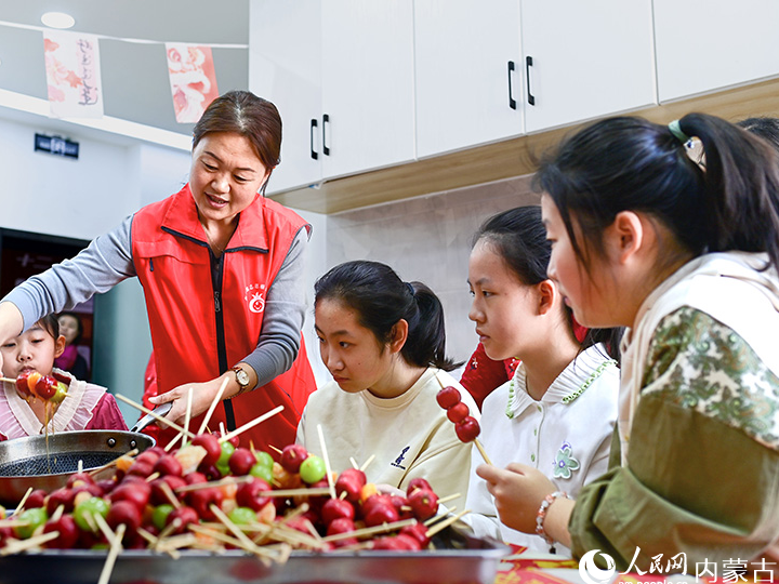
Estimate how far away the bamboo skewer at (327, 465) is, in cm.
85.6
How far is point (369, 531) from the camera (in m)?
0.753
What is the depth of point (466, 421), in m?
1.195
